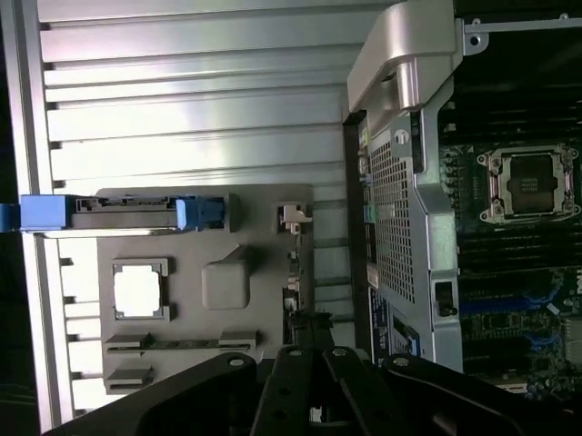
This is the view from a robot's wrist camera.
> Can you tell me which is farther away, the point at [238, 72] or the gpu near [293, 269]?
the point at [238, 72]
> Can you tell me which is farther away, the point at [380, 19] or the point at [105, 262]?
the point at [105, 262]
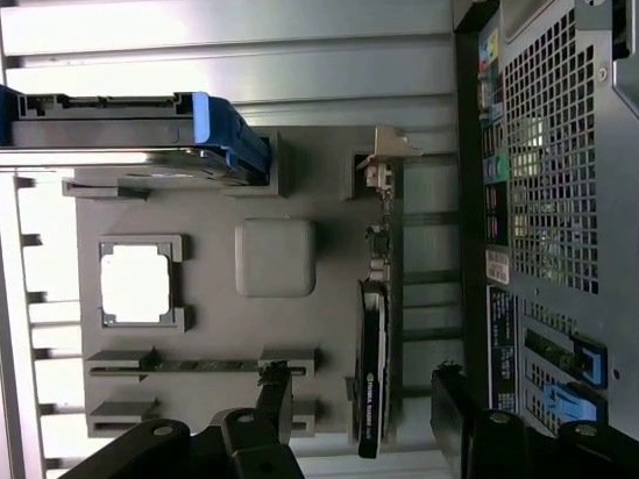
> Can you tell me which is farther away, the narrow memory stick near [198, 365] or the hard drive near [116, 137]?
the narrow memory stick
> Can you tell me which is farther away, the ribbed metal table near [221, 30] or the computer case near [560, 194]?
the ribbed metal table
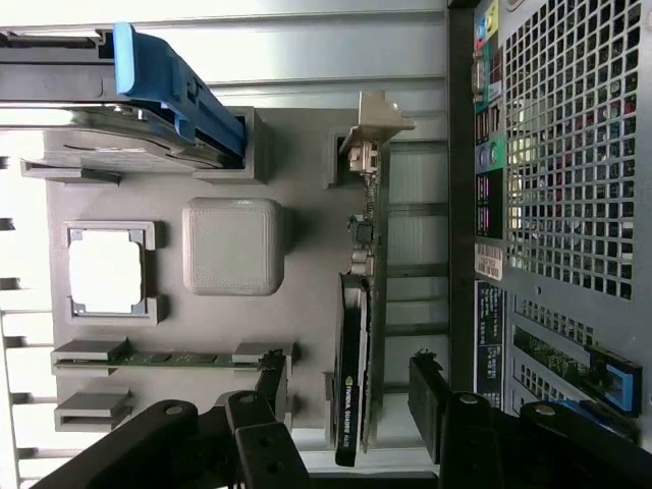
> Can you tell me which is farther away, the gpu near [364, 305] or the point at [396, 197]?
the point at [396, 197]
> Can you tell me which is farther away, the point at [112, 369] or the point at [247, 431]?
the point at [112, 369]
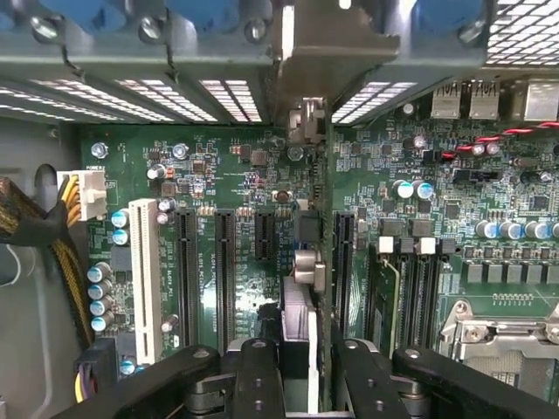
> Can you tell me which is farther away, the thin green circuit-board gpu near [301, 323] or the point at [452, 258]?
the point at [452, 258]
